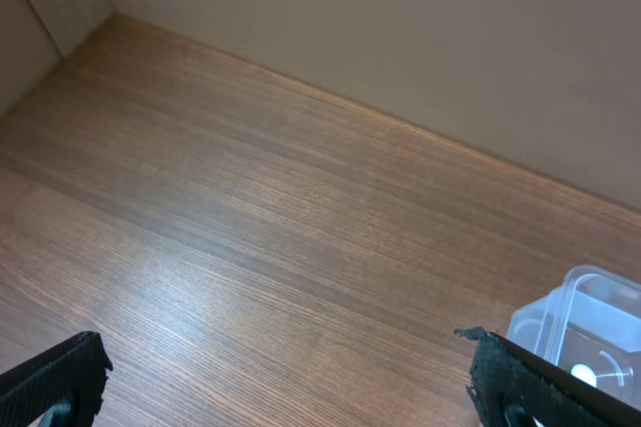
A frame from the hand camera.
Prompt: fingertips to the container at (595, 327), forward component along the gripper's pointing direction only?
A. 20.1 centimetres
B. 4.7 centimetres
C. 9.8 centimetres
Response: A. 20.1 centimetres

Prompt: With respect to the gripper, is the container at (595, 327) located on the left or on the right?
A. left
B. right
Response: B. right

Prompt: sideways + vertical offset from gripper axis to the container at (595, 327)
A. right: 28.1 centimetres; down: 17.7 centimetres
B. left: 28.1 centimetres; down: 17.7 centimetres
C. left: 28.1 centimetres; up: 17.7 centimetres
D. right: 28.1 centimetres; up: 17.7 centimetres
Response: A. right: 28.1 centimetres; down: 17.7 centimetres

